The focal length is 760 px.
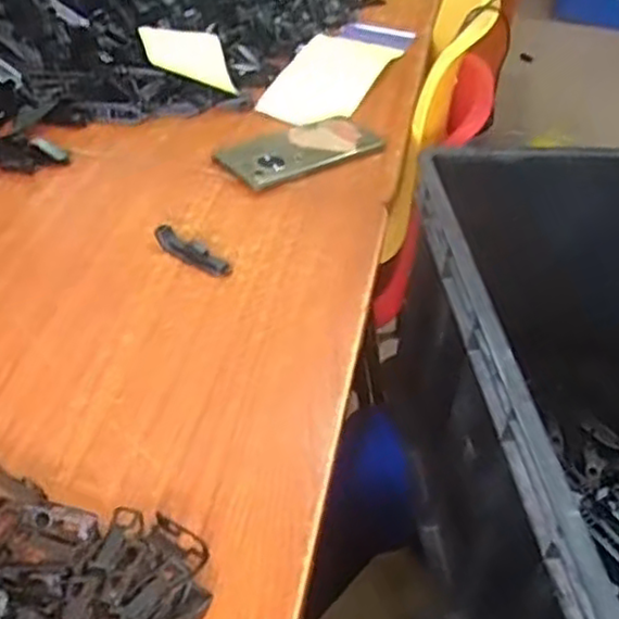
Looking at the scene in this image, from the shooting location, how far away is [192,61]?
86.0 centimetres

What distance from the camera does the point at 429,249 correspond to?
70.5 centimetres

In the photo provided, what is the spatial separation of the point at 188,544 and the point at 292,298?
231mm

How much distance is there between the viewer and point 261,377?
1.786ft

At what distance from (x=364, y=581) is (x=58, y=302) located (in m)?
0.601

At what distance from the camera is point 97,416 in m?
0.510

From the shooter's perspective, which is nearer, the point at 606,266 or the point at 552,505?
the point at 552,505

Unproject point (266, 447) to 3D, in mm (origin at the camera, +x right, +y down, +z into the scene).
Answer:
(-27, 90, 494)

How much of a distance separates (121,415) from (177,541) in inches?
4.33

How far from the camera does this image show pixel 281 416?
0.516m

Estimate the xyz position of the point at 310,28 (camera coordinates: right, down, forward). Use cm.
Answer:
(0.1, -36.9, 100.8)

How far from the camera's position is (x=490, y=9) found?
2.762 feet

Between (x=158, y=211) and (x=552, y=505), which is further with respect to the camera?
(x=158, y=211)

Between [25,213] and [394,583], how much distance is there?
653mm

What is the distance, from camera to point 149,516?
445mm

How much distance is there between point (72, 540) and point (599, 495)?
590mm

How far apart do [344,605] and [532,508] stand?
1.810 feet

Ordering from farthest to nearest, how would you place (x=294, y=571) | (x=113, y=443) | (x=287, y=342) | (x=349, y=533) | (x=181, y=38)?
(x=349, y=533) → (x=181, y=38) → (x=287, y=342) → (x=113, y=443) → (x=294, y=571)

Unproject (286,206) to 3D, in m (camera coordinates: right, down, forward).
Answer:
(-0.021, -0.094, 0.702)

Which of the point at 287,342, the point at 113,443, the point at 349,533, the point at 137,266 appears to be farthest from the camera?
the point at 349,533

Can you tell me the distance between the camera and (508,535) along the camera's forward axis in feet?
1.944

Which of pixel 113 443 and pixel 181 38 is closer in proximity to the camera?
pixel 113 443

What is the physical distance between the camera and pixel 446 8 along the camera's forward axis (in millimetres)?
999
